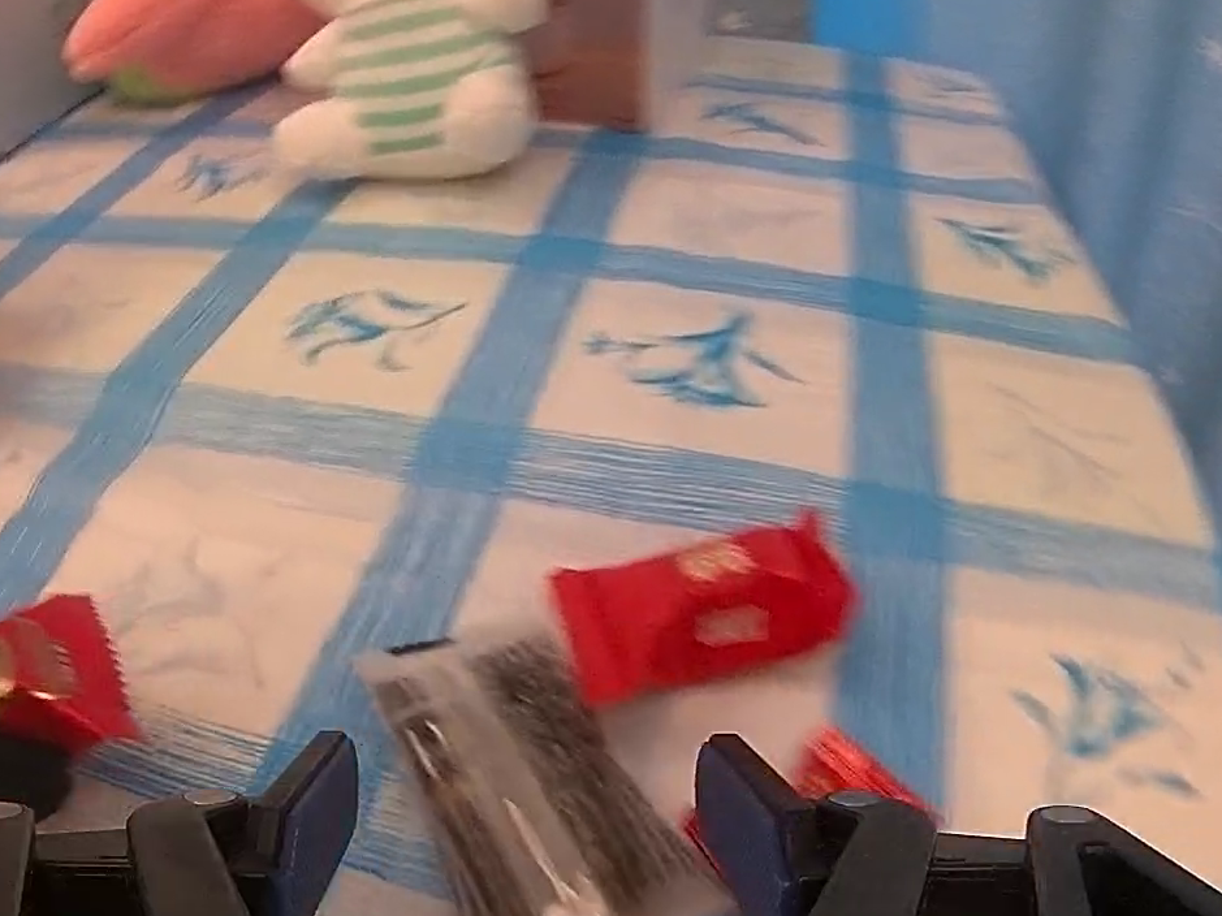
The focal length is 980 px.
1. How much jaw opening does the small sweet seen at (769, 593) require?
around 3.0 centimeters
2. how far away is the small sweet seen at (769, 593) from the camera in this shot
around 20.7 centimeters
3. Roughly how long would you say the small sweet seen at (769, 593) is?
around 6.3 centimeters
